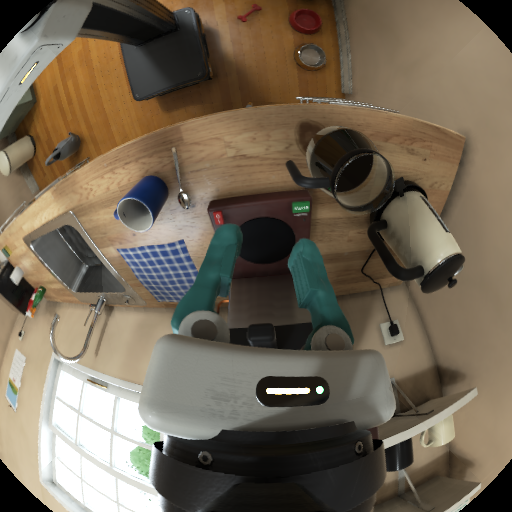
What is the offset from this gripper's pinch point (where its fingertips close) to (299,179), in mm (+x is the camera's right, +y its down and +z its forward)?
(53, -99, 128)

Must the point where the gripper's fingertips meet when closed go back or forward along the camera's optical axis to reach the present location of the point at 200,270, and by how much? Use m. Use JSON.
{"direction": "back", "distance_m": 0.037}

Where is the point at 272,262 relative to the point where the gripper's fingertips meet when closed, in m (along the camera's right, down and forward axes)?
(0.034, 0.021, 0.358)

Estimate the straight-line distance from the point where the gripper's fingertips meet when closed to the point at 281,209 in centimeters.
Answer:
26.8

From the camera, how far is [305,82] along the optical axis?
2.616 ft

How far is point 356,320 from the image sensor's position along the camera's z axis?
611mm

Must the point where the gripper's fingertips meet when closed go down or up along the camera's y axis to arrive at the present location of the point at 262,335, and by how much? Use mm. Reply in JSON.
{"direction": "down", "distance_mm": 72}

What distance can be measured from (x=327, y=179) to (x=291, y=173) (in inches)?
2.23

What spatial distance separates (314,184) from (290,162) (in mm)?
77

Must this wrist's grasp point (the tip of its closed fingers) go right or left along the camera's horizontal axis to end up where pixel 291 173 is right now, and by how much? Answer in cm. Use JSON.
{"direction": "right", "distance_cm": 4.6}

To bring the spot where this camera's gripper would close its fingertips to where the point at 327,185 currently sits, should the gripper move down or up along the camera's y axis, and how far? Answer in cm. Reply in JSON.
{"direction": "up", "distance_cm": 9.0}

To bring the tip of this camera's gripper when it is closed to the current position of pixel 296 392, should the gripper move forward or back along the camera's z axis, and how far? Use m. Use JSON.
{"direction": "back", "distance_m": 0.085}

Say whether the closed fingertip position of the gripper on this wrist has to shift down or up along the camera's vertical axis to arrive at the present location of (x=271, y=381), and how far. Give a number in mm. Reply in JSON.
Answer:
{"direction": "down", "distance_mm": 35}

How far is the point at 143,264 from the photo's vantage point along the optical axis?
547 millimetres

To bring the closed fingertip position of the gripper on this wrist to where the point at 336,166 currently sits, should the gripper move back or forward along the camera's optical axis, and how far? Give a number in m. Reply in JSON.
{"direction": "forward", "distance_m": 0.108}

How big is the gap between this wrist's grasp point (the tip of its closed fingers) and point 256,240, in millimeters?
306

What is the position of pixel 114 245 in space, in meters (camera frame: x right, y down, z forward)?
(-0.425, -0.032, 0.486)

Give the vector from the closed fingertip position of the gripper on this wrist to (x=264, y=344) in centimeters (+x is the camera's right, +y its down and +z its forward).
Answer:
(0.1, 8.2, 3.6)

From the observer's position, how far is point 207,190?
0.38 m
